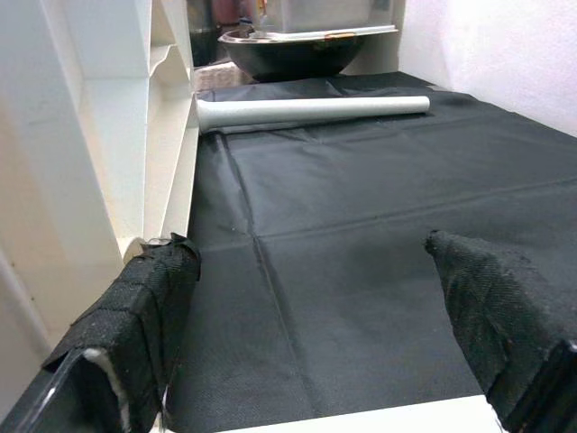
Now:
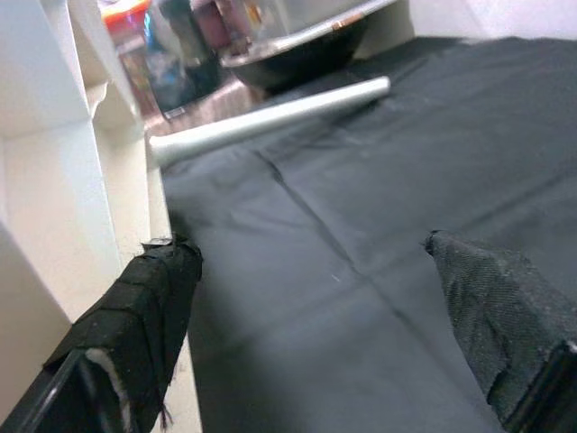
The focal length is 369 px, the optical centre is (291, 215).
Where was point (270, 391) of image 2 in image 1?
hidden
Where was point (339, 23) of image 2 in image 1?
[331, 35]
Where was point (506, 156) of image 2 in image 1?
[419, 182]
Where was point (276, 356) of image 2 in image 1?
hidden
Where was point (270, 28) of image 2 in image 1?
[271, 20]
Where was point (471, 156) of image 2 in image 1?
[394, 175]
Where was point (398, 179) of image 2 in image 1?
[331, 177]
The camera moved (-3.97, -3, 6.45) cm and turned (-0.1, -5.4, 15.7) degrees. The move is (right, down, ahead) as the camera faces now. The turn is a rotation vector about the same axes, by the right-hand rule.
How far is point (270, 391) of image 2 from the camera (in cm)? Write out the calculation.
Same point in image 1: hidden, so can't triangulate
Depth by eye ≈ 24.7 cm
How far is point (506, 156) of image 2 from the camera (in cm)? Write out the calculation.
Same point in image 1: (419, 182)
Lens distortion: small
With the camera's turn undone = (419, 182) rotated by (0.1, 5.4, -15.7) degrees = (444, 141)
Disparity in x = 444 - 506 = -62 px
Pixels from centre = 444 - 291 = 153 px
Depth = (focal length · move right - pixels from centre · move ahead) / disparity = (369 · (-3.97) - 153 · 6.45) / (-62) = (-1464.93 - 986.85) / (-62) = -2451.78 / (-62) = 39.5 cm
